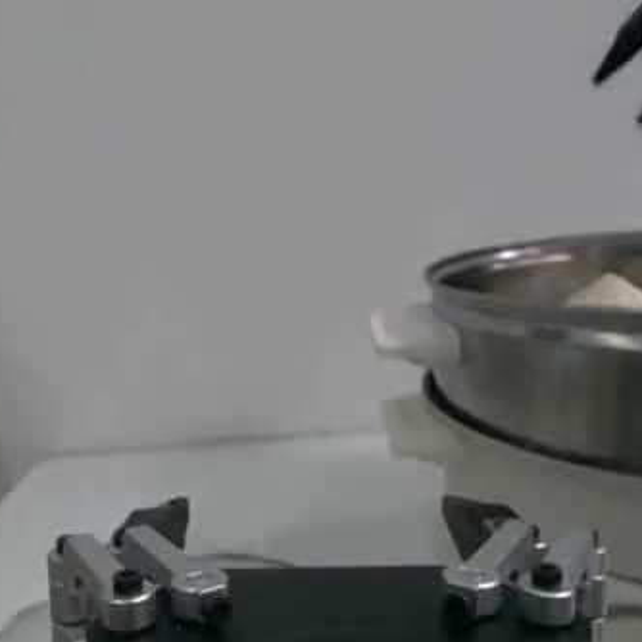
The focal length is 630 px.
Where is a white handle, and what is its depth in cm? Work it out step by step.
Location: (414, 335)
Endpoints: (372, 343), (456, 330)
Span in the image = sqrt((456 - 372)^2 + (343 - 330)^2) = 85 px
Physical span: about 4.6 cm
Distance = focal length * physical span / span in the image = 630 * 4.6 / 85 = 34.1 cm
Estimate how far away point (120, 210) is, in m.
0.658
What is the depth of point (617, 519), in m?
0.284
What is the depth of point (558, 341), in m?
0.280
